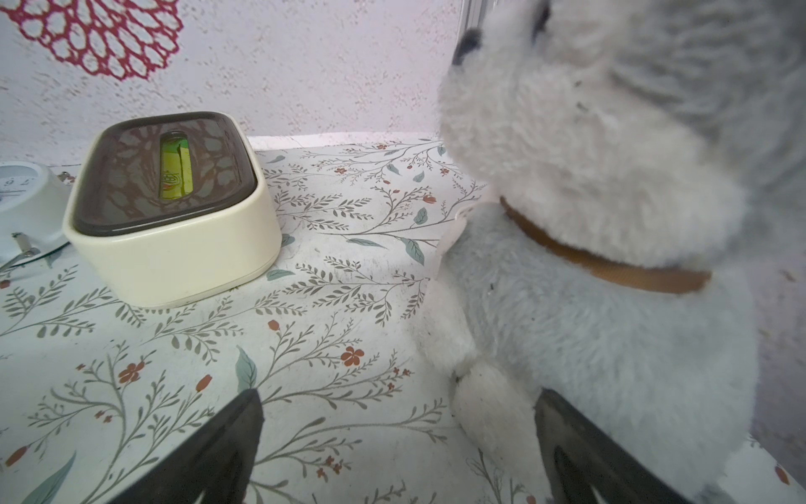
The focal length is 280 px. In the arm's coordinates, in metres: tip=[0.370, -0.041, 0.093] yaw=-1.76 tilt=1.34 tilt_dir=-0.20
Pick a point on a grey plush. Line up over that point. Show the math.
Grey plush: at (588, 262)
Where the gripper would land: (395, 481)
Error right in the picture ≈ 0.063 m
Error up in the picture ≈ 0.031 m
Picture right, in the arm's axes = (cos(yaw), sin(yaw)) = (cos(-1.76), sin(-1.76)) = (-0.188, -0.982)
Picture up, in the arm's axes = (-sin(yaw), cos(yaw)) = (0.982, -0.188)
Move = error right * picture right + error up * picture up = 0.063 * (-0.188, -0.982) + 0.031 * (0.982, -0.188) = (0.019, -0.068) m
New position = tip + move = (0.370, -0.041) + (0.019, -0.068) = (0.389, -0.109) m
Length of the move = sqrt(0.019^2 + (-0.068)^2) = 0.071 m
Lined up already (within 0.02 m)? 0.071 >= 0.02, so no
